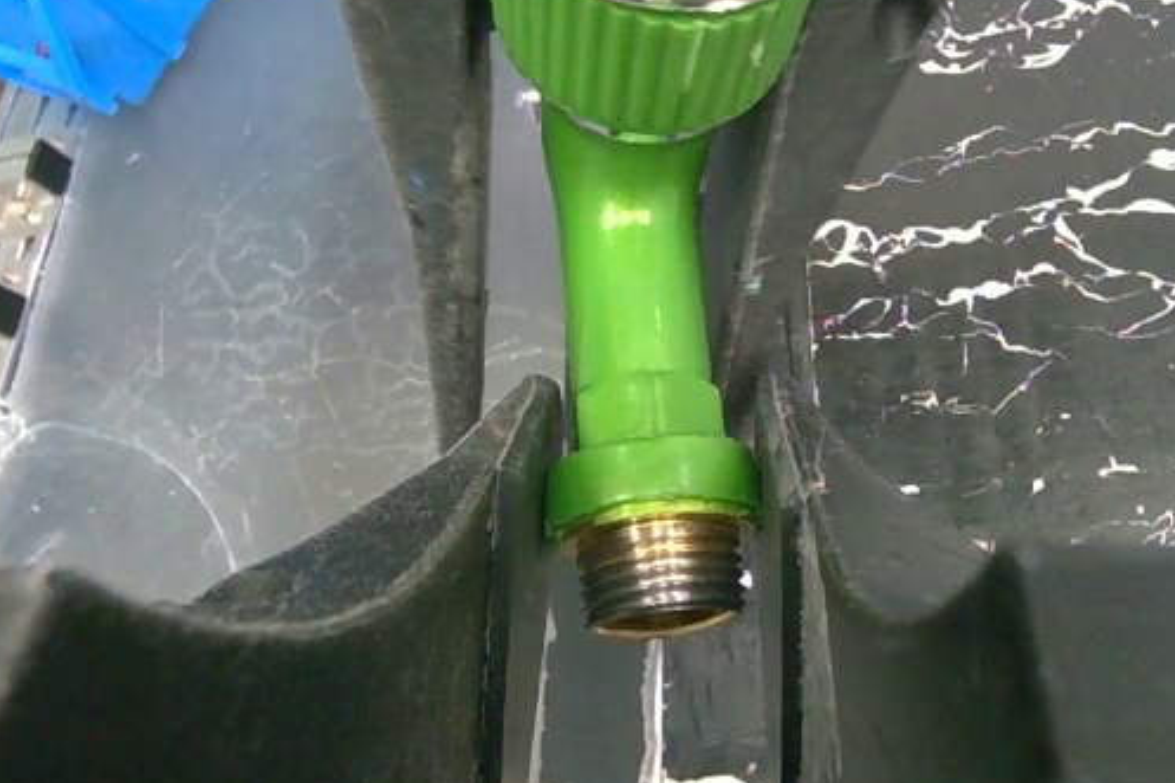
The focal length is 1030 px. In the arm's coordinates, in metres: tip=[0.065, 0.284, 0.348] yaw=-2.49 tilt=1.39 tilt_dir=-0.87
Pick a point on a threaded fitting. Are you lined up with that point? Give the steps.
Threaded fitting: pixel (658, 561)
Going straight down, the gripper lands at: (659, 399)
Offset right in the image ≈ 0.017 m
Offset up in the image ≈ -0.038 m
Image right, in the arm's axes = (cos(yaw), sin(yaw)) = (cos(-2.49), sin(-2.49)) = (-0.795, -0.606)
Image up, in the arm's axes = (-sin(yaw), cos(yaw)) = (0.606, -0.795)
Move = offset right × image right + offset up × image up = 0.017 × (-0.795, -0.606) + (-0.038) × (0.606, -0.795) = (-0.037, 0.020) m
Goal = tip + move = (0.065, 0.284) + (-0.037, 0.020) = (0.028, 0.304) m
Distance to move = √((-0.037)² + 0.020²) = 0.042 m
Lined up (within 0.02 m)? 0.042 ≥ 0.02, so no
